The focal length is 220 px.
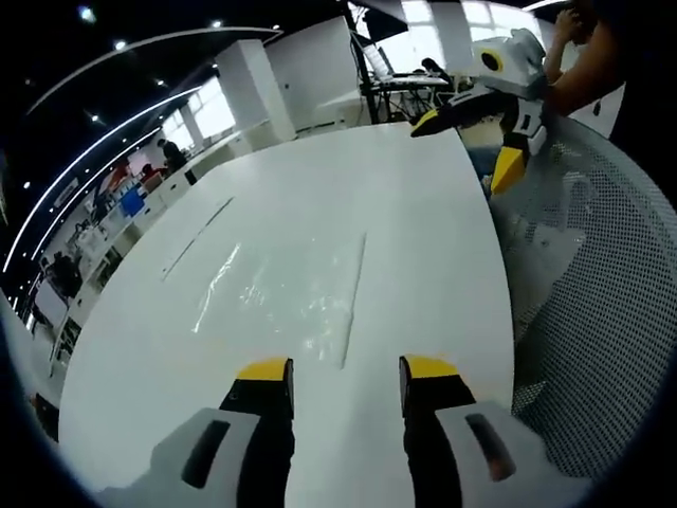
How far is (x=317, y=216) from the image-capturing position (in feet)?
1.155

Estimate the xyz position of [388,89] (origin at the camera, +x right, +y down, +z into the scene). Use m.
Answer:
(0.164, -0.601, 0.647)

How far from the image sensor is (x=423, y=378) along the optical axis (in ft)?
0.266

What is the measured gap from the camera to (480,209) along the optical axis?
0.265 metres

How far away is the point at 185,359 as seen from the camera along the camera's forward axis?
0.214 meters

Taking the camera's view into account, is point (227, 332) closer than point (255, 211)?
Yes

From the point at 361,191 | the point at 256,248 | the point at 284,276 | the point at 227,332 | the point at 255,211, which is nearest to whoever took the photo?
the point at 227,332

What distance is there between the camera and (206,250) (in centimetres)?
39.0

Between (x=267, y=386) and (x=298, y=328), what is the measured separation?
139mm

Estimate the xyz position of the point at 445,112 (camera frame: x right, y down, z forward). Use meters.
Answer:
(0.128, -0.177, 0.219)

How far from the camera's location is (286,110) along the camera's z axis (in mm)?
3556

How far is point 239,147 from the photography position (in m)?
2.498

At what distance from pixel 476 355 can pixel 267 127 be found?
4097 mm

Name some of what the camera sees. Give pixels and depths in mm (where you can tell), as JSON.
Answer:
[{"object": "thin straight strip", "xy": [191, 241], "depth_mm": 444}, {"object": "white table", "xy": [423, 222], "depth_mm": 277}, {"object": "clear plastic zip bag", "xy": [284, 288]}]

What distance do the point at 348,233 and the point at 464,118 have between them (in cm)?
22.4

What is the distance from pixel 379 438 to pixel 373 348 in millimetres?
80

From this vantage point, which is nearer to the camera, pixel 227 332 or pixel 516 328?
pixel 516 328

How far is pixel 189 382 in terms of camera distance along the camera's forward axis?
18.8 cm
